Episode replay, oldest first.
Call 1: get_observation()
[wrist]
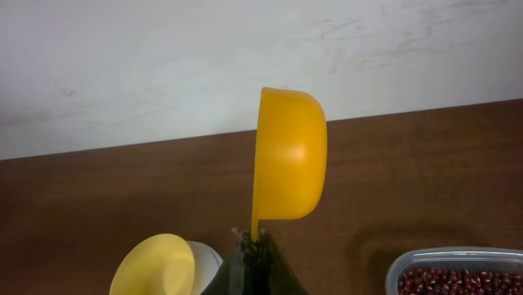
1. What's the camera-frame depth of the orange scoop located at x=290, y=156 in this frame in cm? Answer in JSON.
{"result_cm": 9.8}
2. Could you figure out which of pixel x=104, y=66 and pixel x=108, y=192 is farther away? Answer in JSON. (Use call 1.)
{"result": "pixel x=108, y=192"}
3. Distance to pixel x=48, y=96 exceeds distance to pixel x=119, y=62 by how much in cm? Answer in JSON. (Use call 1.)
{"result_cm": 8.9}
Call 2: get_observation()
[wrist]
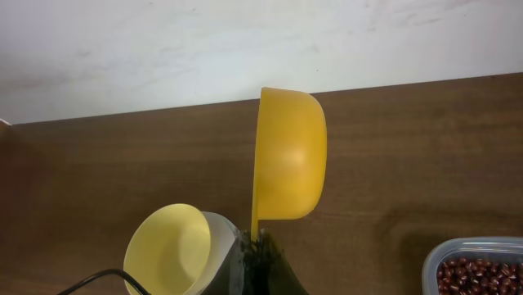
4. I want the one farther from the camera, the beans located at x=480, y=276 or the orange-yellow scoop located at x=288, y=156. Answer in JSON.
{"result": "beans"}
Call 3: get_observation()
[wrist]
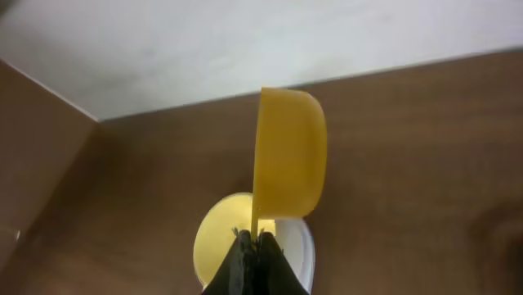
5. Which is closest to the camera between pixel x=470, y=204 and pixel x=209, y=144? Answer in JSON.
{"result": "pixel x=470, y=204"}
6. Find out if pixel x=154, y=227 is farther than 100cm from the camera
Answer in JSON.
{"result": false}
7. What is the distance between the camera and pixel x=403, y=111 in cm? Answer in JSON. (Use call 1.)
{"result_cm": 51.1}
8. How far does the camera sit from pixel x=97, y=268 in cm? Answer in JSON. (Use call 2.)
{"result_cm": 43.6}
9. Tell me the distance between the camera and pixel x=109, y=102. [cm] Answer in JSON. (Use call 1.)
{"result_cm": 57.4}
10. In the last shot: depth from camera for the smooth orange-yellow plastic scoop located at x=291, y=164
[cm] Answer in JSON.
{"result_cm": 9.9}
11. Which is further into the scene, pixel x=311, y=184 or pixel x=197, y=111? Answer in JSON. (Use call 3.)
{"result": "pixel x=197, y=111"}
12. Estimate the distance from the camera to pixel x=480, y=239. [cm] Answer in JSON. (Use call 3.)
{"result_cm": 27.6}
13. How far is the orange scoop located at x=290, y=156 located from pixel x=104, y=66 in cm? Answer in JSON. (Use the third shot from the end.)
{"result_cm": 53.7}
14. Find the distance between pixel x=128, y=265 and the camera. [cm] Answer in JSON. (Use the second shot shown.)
{"result_cm": 32.9}
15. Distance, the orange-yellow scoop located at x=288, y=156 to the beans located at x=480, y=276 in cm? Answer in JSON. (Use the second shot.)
{"result_cm": 27.3}
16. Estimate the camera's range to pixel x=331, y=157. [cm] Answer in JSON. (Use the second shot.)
{"result_cm": 42.6}
